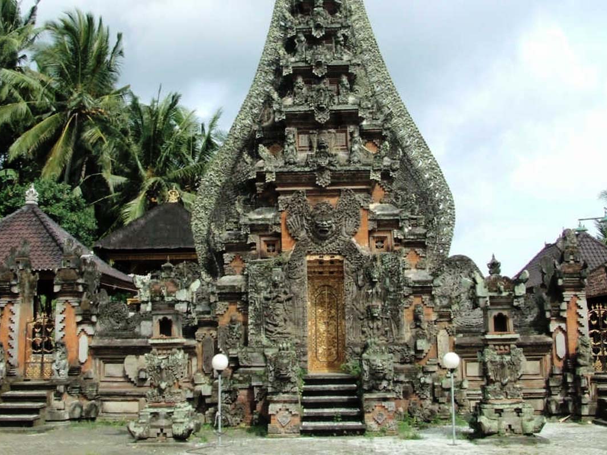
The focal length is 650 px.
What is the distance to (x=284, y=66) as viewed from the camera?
50.8 feet

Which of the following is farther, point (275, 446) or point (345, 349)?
point (345, 349)

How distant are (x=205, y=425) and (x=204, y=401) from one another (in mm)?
488

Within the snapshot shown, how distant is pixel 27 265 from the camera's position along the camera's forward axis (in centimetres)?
1461

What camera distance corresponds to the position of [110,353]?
1420 centimetres

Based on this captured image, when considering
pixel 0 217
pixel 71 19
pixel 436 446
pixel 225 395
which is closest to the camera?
pixel 436 446

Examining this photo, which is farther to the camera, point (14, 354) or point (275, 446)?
point (14, 354)

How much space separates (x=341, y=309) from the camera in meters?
14.1

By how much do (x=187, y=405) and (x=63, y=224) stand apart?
17.9 meters

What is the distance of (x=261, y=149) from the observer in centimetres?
1490

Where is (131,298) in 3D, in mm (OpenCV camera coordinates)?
(-5848, 2430, 22125)

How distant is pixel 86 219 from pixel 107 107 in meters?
6.35

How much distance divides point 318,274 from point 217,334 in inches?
98.8

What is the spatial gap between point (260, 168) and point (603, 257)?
15.5m

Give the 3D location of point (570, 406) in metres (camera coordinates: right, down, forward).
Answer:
(5.52, 3.69, 13.52)

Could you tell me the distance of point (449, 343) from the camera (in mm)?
14059

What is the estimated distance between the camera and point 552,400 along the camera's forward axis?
1368cm

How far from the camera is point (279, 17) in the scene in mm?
17259

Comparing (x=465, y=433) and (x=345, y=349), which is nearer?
(x=465, y=433)

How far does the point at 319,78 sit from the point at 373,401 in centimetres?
763

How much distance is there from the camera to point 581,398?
1341cm

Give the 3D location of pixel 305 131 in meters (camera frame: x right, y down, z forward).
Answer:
(0.04, -2.21, 15.03)

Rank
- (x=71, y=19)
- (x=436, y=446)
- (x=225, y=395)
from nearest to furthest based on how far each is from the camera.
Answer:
(x=436, y=446) → (x=225, y=395) → (x=71, y=19)
